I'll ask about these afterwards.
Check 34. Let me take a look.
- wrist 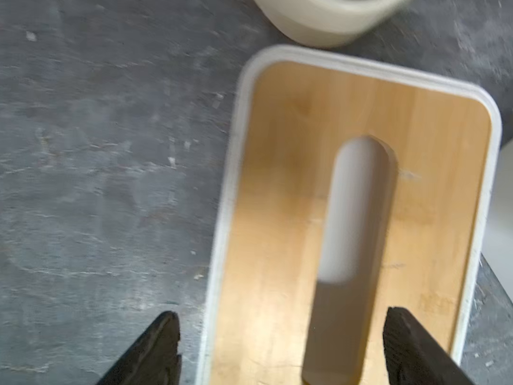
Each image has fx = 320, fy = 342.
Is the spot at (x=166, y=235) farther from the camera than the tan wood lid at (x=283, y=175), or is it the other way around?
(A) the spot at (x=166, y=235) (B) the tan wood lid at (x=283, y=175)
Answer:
A
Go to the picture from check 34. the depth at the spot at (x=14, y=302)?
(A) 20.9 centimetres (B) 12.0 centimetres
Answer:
A
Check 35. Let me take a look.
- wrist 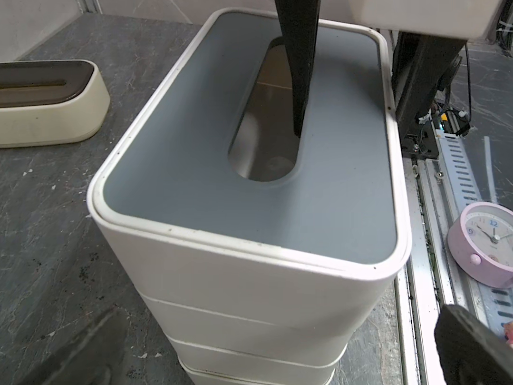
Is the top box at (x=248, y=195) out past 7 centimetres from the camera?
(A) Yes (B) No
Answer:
A
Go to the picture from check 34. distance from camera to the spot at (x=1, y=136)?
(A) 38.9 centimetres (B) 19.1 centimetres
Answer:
B
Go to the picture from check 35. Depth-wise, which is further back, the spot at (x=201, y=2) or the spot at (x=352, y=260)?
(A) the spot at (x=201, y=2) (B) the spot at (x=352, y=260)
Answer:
A
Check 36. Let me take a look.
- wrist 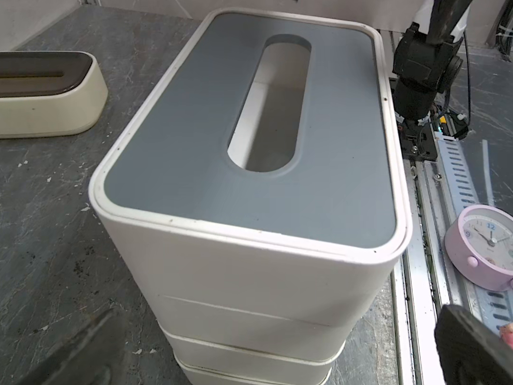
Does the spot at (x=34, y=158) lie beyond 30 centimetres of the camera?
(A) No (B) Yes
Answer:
B
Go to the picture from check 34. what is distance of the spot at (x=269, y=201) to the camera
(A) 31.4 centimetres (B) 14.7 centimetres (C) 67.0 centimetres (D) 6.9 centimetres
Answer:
B
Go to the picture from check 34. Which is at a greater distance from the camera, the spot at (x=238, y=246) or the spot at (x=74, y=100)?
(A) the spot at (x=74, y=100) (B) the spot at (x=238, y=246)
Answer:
A
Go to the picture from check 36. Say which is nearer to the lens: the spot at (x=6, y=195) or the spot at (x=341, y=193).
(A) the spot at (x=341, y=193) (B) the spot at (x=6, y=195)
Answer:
A
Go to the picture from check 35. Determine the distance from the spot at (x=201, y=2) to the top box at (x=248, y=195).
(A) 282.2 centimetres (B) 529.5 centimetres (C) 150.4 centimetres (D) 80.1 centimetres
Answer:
D
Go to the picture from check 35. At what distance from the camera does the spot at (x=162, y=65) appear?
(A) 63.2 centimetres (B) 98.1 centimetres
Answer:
A
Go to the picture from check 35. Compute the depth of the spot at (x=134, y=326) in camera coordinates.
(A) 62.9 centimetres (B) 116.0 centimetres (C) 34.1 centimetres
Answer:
C
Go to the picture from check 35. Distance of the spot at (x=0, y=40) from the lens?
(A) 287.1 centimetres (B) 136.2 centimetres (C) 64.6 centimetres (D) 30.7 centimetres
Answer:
C
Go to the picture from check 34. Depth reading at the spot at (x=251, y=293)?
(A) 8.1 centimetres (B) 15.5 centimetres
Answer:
B
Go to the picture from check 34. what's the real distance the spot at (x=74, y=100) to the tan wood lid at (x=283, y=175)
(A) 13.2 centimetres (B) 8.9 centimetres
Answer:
A
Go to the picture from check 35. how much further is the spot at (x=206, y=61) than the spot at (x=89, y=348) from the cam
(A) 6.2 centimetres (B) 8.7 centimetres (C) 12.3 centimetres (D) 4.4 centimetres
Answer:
B
